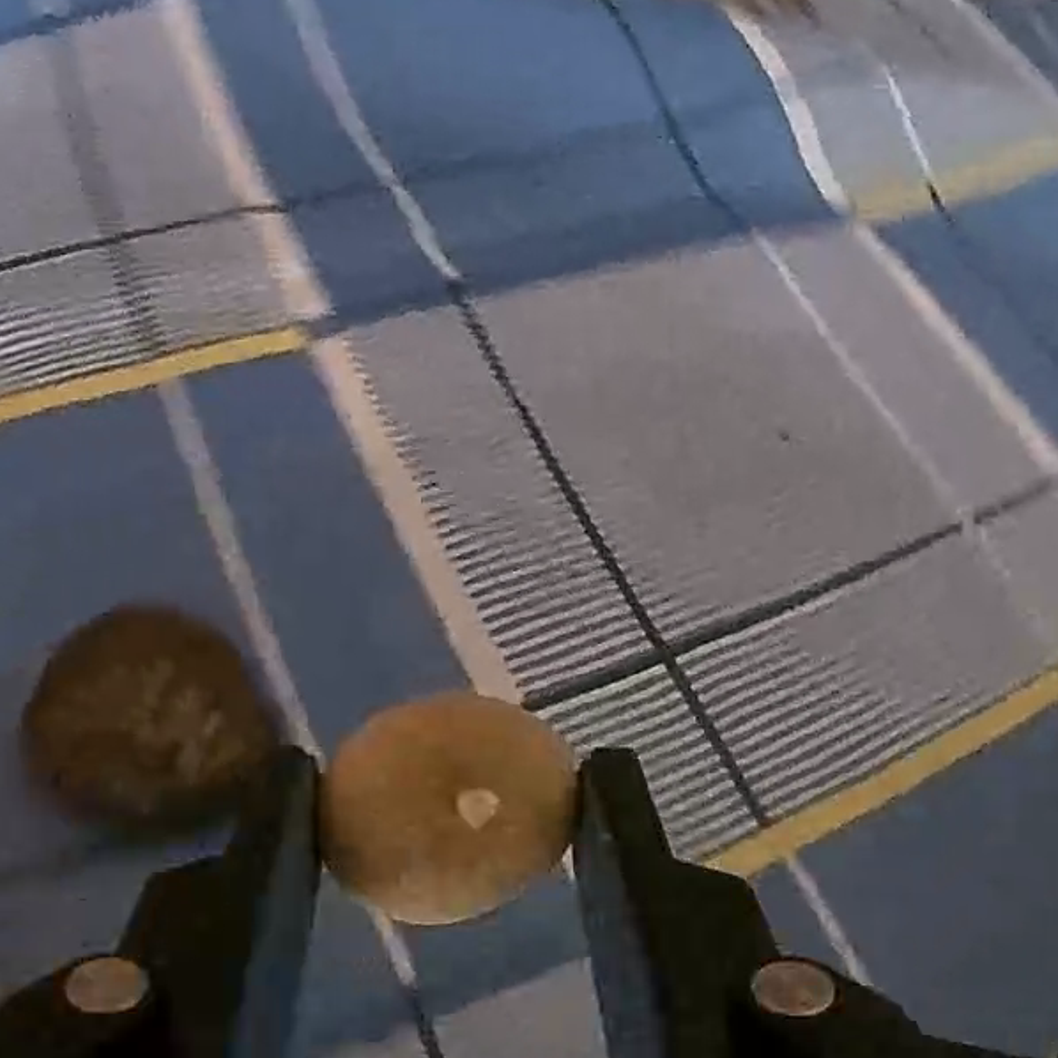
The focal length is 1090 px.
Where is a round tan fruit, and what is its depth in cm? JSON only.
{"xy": [446, 809], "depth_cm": 10.6}
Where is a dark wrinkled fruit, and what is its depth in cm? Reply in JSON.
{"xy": [145, 715], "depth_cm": 18.1}
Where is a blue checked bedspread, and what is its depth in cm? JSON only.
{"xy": [628, 411], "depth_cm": 26.1}
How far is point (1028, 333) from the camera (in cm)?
29.4
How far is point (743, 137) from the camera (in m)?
0.317
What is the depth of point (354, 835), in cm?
10.8
